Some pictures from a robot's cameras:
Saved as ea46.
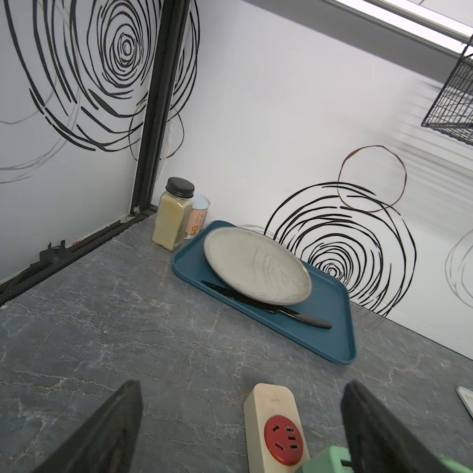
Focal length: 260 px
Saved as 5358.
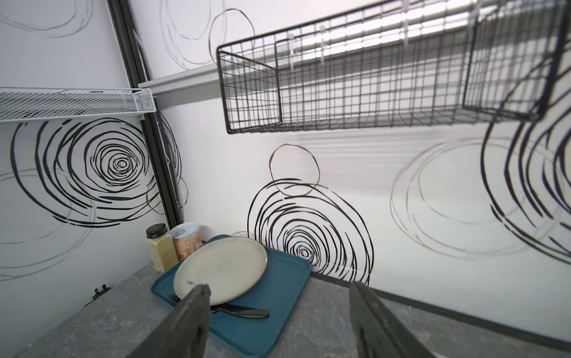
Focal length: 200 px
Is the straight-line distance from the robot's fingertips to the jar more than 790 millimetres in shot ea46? No.
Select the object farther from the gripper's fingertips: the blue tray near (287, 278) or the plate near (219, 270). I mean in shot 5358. The plate.
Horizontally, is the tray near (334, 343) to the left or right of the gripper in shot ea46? Right.
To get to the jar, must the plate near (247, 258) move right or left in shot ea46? Left.
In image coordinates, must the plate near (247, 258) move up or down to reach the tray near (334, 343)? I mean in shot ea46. Down.
